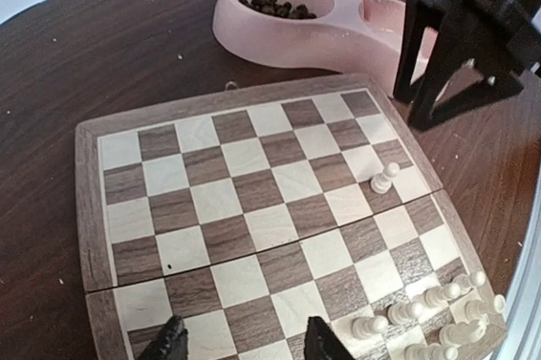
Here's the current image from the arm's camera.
Depth-wise, along the approach, the pawn at pixel (382,180) lies in front of the fingers by 13.9 centimeters.
Depth-wise, along the approach, the board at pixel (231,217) lies in front of the fingers by 11.9 centimeters.
Depth-wise, along the approach, the pink bowl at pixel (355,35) lies in front of the fingers by 27.3 centimeters.
The gripper is lined up with the pink bowl once it moves 11.3 centimeters to the right and 8.5 centimeters up.
To center on the board, the arm must translate left.
Compared with the jaws, the pawn at pixel (382,180) is off to the right.
